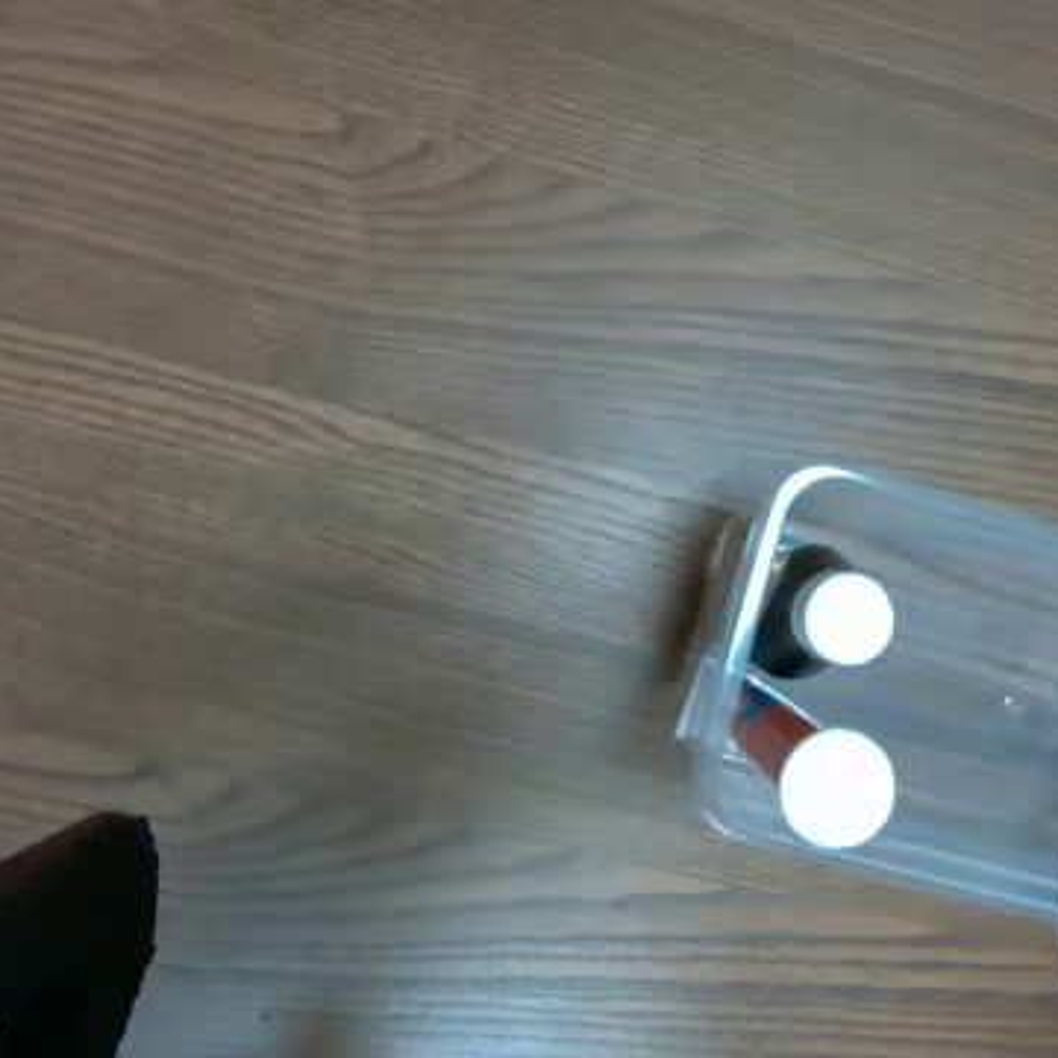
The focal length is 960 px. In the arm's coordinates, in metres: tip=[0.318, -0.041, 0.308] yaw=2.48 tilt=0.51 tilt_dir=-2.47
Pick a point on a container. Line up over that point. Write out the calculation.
Container: pixel (994, 703)
Spot straight below the gripper: (508, 639)
Offset right in the picture ≈ 0.220 m
Offset up in the picture ≈ -0.030 m
Picture right, in the arm's axes = (cos(yaw), sin(yaw)) = (cos(2.48), sin(2.48)) = (-0.789, 0.614)
Picture up, in the arm's axes = (-sin(yaw), cos(yaw)) = (-0.614, -0.789)
Move = offset right × picture right + offset up × picture up = 0.220 × (-0.789, 0.614) + (-0.030) × (-0.614, -0.789) = (-0.155, 0.159) m
Target = tip + move = (0.318, -0.041) + (-0.155, 0.159) = (0.163, 0.118) m
Length of the move = √((-0.155)² + 0.159²) = 0.222 m
Lined up to begin with (within 0.02 m)? 0.222 ≥ 0.02, so no
